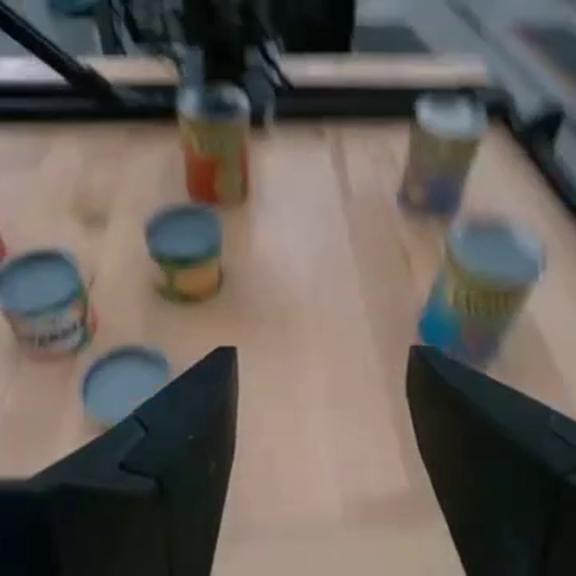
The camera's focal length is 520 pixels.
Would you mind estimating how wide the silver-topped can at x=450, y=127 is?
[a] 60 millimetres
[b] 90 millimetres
a

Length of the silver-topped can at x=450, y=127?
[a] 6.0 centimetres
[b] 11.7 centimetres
b

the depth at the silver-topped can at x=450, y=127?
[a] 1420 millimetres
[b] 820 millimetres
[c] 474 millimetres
c

